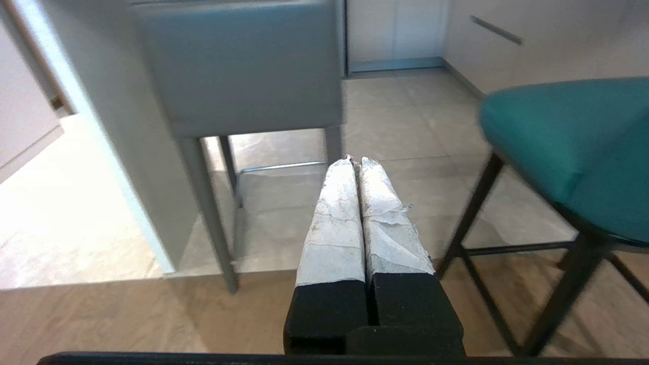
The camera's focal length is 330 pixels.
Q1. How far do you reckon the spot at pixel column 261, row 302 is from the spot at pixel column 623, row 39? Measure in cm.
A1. 134.9 cm.

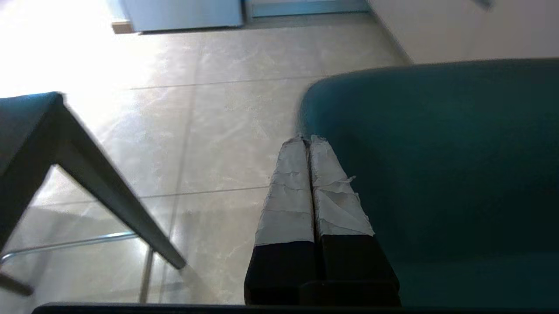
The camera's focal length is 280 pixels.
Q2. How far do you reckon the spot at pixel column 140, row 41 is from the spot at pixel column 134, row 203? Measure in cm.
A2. 128.0 cm.

